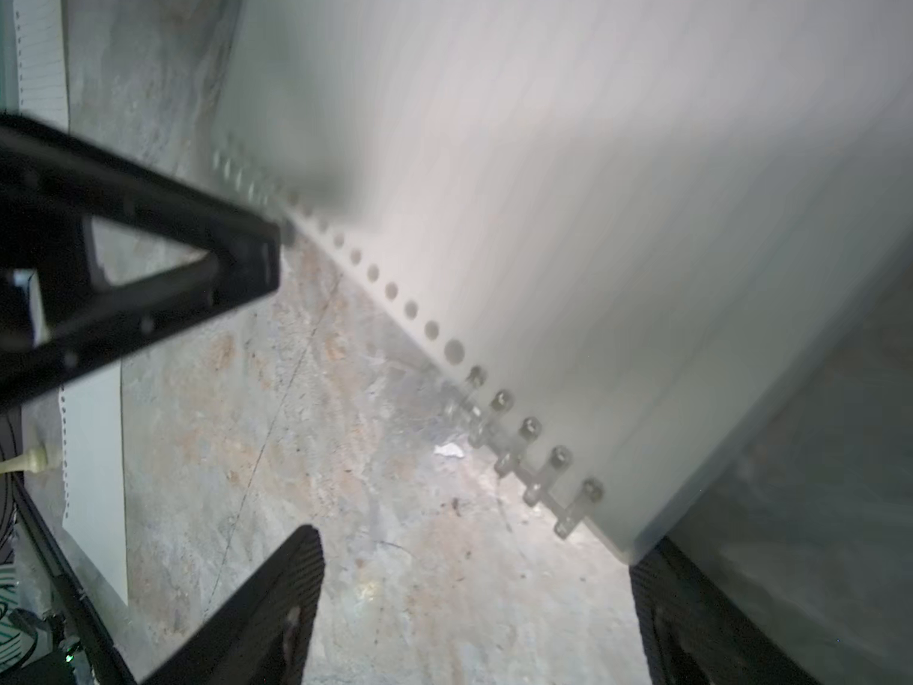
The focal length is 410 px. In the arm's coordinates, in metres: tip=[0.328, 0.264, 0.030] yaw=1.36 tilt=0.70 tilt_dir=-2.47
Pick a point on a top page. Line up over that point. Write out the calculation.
Top page: pixel (568, 152)
Where the gripper would land: (519, 505)
Error right in the image ≈ 0.016 m
Error up in the image ≈ 0.088 m
Image right, in the arm's axes = (cos(yaw), sin(yaw)) = (cos(1.36), sin(1.36)) = (0.209, 0.978)
Image up, in the arm's axes = (-sin(yaw), cos(yaw)) = (-0.978, 0.209)
Move = error right × image right + error up × image up = 0.016 × (0.209, 0.978) + 0.088 × (-0.978, 0.209) = (-0.083, 0.034) m
New position = tip + move = (0.328, 0.264) + (-0.083, 0.034) = (0.245, 0.298) m
Length of the move = √((-0.083)² + 0.034²) = 0.090 m
Lined up already (within 0.02 m)? 0.090 ≥ 0.02, so no
